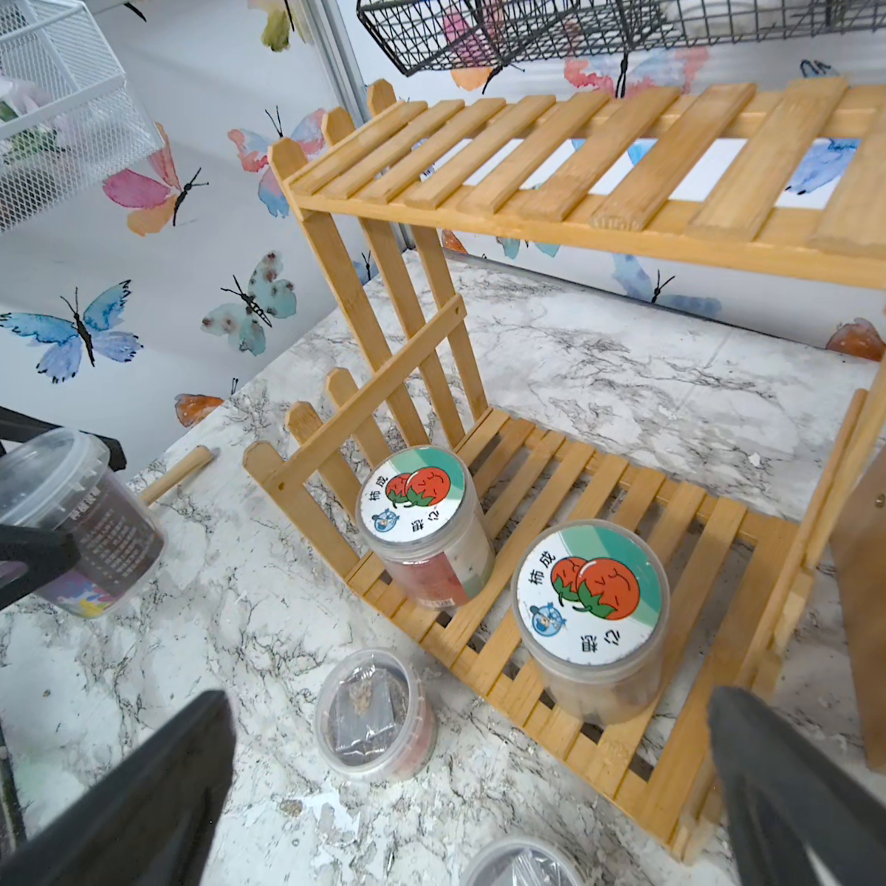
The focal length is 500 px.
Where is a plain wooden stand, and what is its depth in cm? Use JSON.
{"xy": [862, 244], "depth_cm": 12.6}
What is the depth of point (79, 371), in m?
0.60
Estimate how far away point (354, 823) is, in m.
0.32
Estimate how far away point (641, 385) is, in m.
0.49
